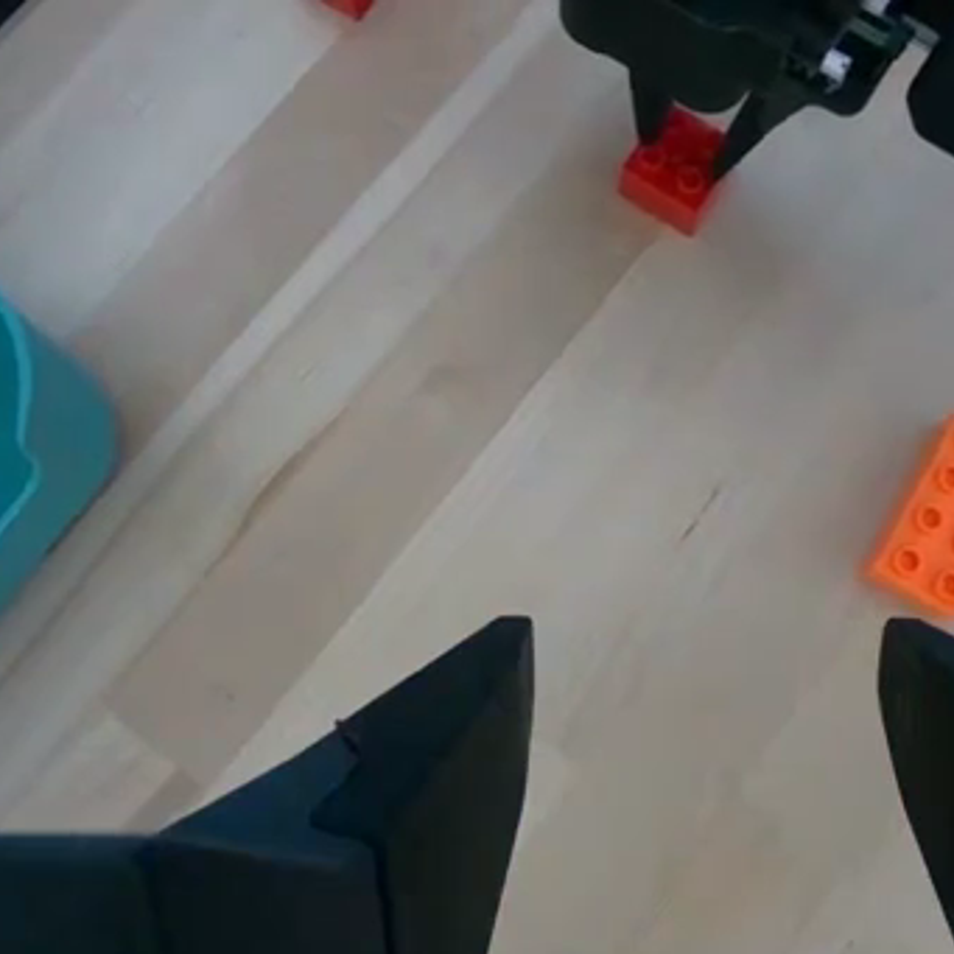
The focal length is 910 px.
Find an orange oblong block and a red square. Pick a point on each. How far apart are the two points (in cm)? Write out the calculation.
Orange oblong block: at (927, 563), depth ≈ 30.2 cm
Red square: at (667, 172), depth ≈ 31.8 cm
Gap in the image plane ≈ 16.1 cm
Depth gap = 31.8 - 30.2 = 1.6 cm
Straight-line distance = √(gap in the image plane² + depth gap²) = √(16.1² + 1.6²) = 16.2 cm
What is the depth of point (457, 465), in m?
0.32
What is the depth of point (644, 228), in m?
0.33
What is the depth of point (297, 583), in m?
0.31
